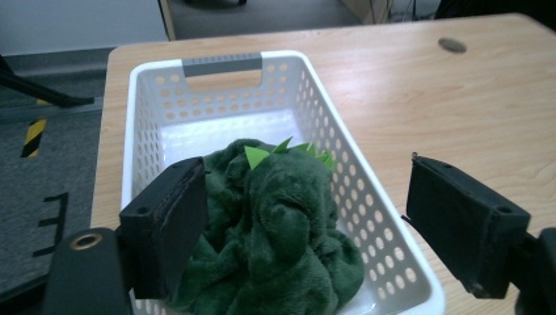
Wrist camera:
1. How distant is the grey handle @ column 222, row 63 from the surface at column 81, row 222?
82.0 centimetres
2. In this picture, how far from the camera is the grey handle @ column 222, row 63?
28.3 centimetres
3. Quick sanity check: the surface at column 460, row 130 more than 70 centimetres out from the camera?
no
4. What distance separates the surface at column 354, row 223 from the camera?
23.8 centimetres
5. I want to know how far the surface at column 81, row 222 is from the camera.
84.1 centimetres
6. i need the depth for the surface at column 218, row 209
21.3 centimetres
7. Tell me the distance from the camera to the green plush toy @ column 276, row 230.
15.1 centimetres
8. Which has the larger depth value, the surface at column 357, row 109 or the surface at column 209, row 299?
the surface at column 357, row 109
